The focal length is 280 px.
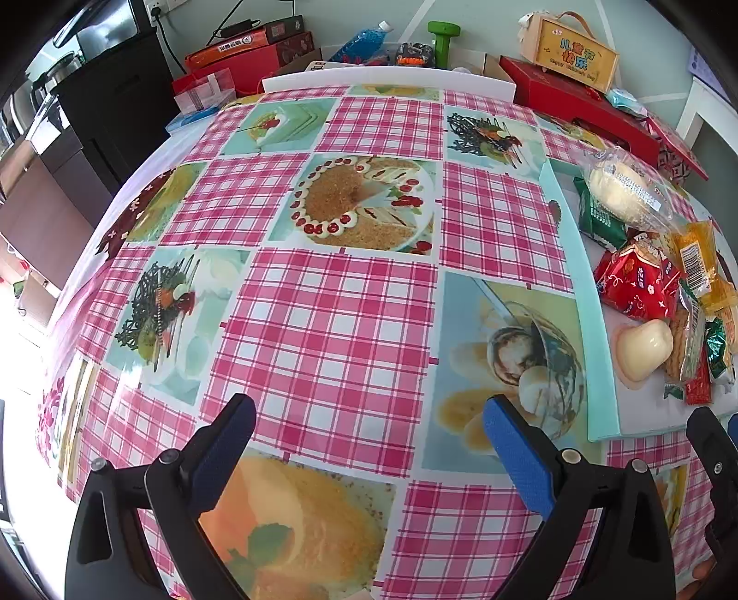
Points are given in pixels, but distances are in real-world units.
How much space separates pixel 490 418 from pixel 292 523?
0.108 meters

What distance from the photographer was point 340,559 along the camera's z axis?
4.02 inches

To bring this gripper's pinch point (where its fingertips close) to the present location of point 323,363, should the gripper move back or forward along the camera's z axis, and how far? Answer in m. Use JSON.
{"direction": "forward", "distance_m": 0.020}

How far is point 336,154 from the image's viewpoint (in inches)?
9.29

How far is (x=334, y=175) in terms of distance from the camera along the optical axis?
220mm

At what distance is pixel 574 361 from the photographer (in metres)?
0.140

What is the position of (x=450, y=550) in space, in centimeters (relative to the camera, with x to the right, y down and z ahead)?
(4.1, 11.5, 10.1)

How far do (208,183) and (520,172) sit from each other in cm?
31.6

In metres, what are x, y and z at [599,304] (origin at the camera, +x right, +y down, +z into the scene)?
(0.132, -0.007, 0.122)

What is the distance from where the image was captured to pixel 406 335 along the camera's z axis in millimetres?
154

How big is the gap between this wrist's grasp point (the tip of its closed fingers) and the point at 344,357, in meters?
0.027

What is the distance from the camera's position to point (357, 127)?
25.6cm

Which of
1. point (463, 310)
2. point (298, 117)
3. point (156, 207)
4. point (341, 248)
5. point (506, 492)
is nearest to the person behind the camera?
point (506, 492)

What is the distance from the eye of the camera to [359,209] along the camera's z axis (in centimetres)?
19.9

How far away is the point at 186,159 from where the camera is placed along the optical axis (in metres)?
0.267

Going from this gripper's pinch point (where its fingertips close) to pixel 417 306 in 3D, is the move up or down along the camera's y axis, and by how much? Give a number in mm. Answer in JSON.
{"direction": "up", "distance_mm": 41}

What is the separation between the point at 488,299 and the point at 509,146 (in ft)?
0.670

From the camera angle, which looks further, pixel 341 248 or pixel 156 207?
pixel 156 207

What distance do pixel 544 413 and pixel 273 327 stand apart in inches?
6.45

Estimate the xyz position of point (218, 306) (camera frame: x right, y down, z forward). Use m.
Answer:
(-0.100, -0.008, 0.172)

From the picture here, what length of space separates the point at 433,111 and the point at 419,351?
0.284 m

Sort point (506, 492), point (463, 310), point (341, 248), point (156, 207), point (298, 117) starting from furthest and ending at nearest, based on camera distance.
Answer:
point (298, 117), point (156, 207), point (341, 248), point (463, 310), point (506, 492)

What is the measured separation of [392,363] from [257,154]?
0.260m

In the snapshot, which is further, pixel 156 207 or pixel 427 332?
pixel 156 207

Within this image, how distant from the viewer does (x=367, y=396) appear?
0.461ft

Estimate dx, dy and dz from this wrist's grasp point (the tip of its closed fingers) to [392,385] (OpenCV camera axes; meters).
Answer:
(0.013, 0.000, 0.012)
